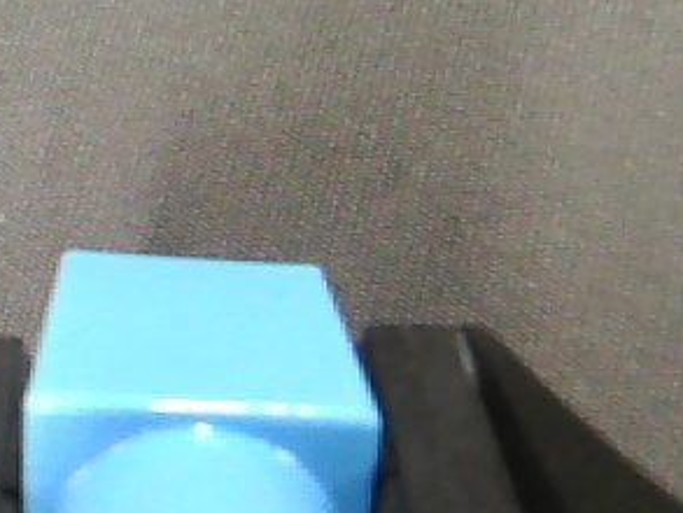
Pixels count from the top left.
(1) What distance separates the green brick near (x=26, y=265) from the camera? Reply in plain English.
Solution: I can't see the green brick here.
(2) Do you have the blue brick in sight?
Solution: Yes
(3) Along the viewing direction, how far away is the spot at (x=106, y=346)? Reply in plain English.
Solution: Around 9.8 cm.
